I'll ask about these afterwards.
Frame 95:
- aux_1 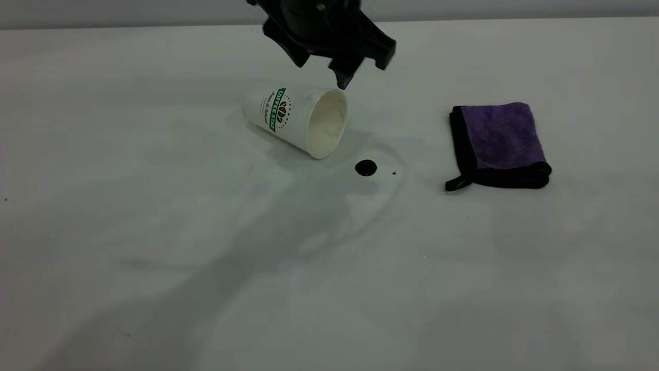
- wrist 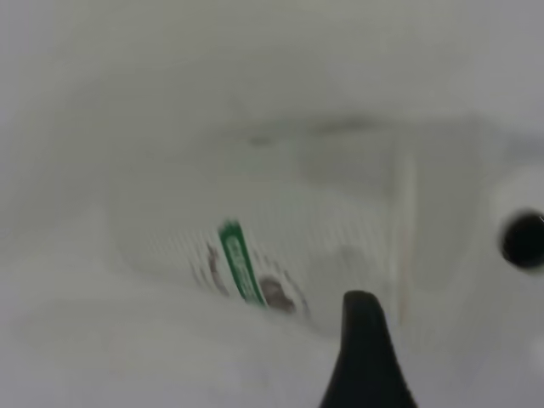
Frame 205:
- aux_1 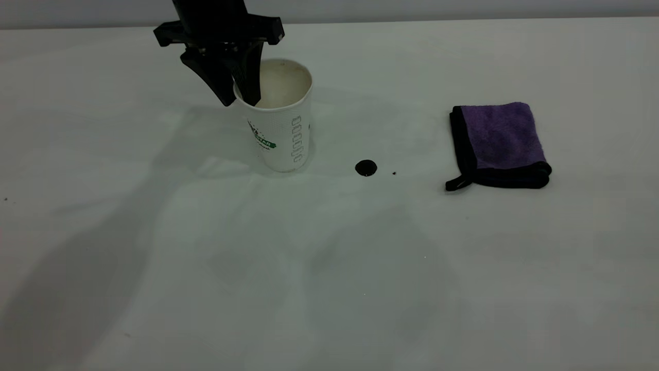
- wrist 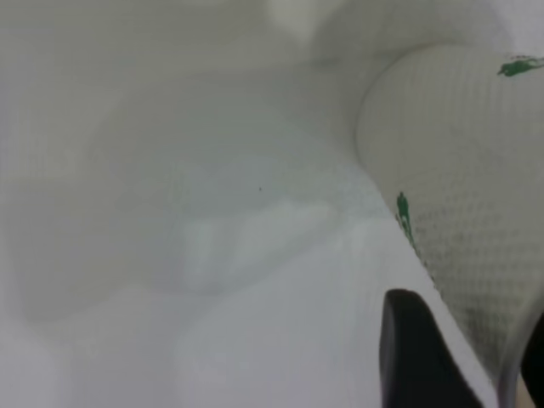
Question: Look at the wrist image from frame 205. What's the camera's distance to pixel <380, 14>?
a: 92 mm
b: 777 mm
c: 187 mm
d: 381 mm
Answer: c

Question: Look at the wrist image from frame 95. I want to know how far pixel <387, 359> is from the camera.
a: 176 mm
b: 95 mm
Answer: b

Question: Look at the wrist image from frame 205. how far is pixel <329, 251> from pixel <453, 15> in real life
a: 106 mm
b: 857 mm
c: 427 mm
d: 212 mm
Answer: a

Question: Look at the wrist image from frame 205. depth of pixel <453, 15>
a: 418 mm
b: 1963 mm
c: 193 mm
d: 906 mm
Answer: c

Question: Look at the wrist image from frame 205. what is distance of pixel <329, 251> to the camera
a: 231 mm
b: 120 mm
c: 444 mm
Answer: a

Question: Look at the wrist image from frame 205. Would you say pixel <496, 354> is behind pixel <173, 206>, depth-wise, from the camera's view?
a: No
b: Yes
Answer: a

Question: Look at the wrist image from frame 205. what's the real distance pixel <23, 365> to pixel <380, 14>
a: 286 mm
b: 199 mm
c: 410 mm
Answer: b

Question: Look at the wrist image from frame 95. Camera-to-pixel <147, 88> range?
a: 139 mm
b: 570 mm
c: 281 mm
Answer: c

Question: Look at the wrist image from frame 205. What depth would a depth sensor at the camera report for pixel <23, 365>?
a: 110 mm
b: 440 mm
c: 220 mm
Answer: c

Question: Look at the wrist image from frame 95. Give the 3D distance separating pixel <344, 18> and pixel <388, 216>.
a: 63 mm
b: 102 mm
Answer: b

